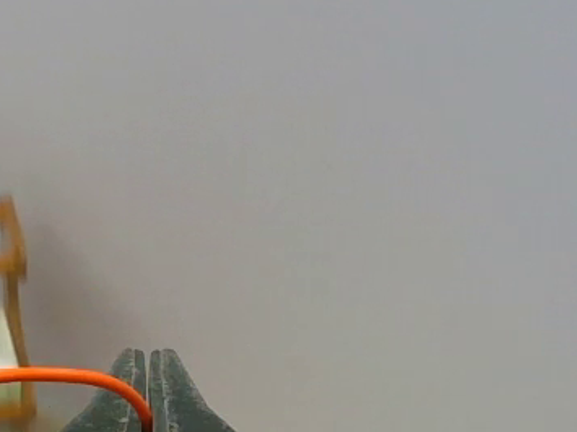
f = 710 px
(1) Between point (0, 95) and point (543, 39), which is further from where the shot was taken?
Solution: Point (0, 95), I'd say.
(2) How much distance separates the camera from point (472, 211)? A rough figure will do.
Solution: About 556 mm from the camera.
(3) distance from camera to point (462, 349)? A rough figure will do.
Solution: 609 mm.
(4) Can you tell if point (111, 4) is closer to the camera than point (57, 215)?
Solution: Yes.
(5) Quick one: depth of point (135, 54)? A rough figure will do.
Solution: Somewhere near 582 mm.
